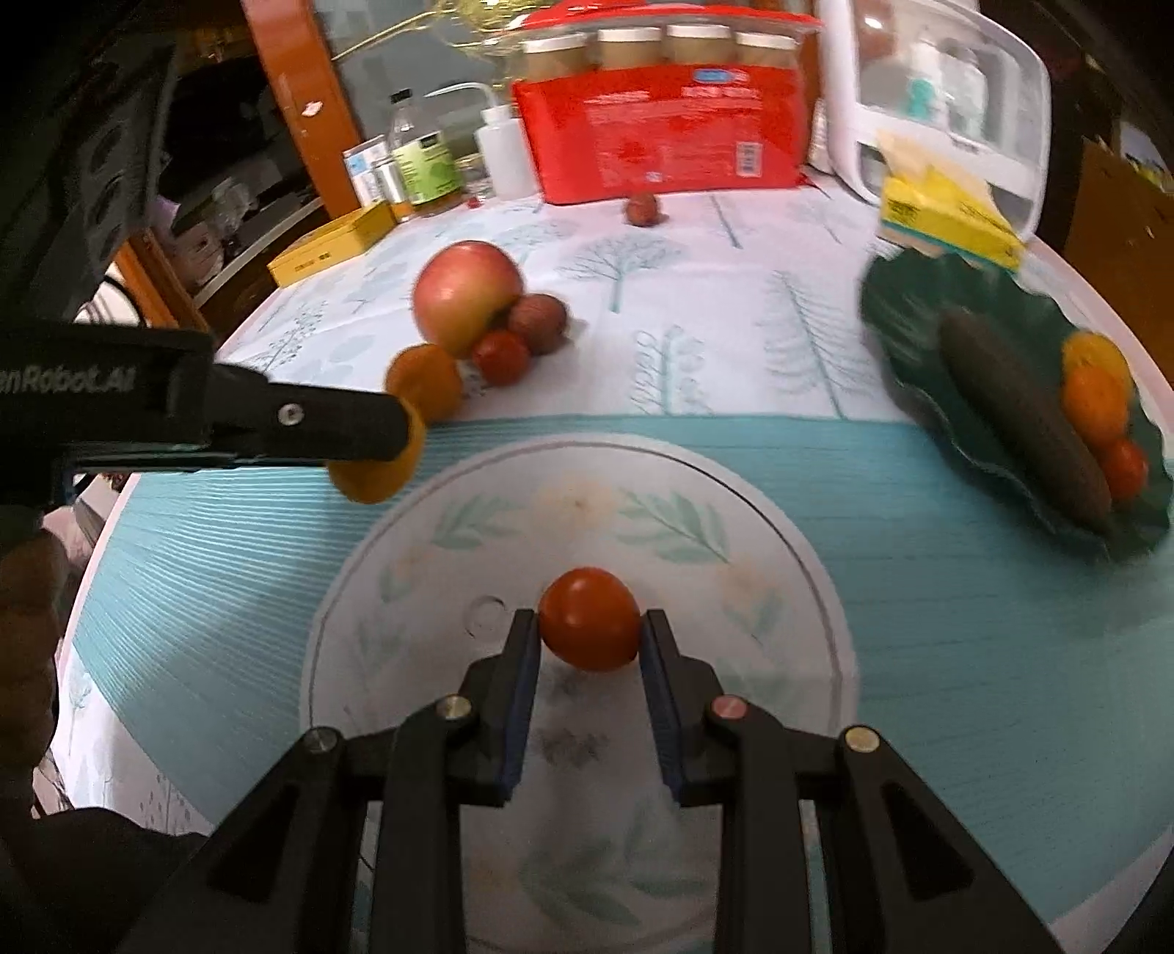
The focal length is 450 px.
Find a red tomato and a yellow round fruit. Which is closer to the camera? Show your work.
Red tomato: pixel (499, 356), depth ≈ 21.1 cm
Yellow round fruit: pixel (365, 481), depth ≈ 11.7 cm
Compare the depths: 11.7 < 21.1
Closer: yellow round fruit
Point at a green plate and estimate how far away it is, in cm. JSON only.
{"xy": [907, 293], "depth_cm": 19.8}
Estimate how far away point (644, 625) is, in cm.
11.2
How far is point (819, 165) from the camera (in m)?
0.388
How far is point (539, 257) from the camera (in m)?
0.316
